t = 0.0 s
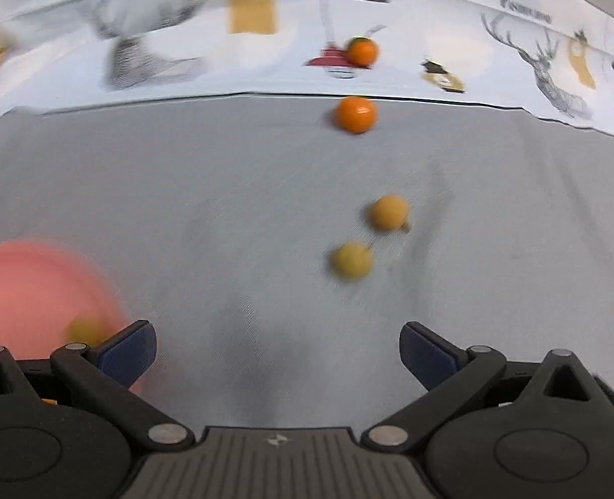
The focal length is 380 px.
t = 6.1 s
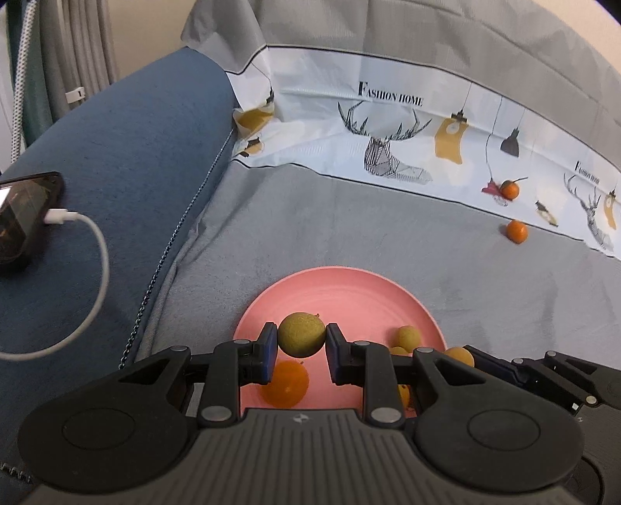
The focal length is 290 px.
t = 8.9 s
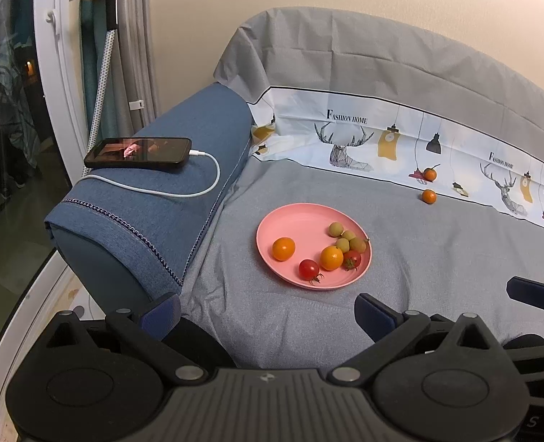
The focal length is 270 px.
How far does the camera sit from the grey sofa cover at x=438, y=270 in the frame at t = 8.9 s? 42.9 cm
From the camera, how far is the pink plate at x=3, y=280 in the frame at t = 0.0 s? 20.8 cm
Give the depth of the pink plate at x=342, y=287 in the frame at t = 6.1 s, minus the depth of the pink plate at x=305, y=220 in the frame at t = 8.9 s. -21.5 cm
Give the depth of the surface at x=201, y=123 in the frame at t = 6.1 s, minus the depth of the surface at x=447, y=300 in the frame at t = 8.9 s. -6.0 cm
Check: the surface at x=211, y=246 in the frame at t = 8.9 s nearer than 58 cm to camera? Yep
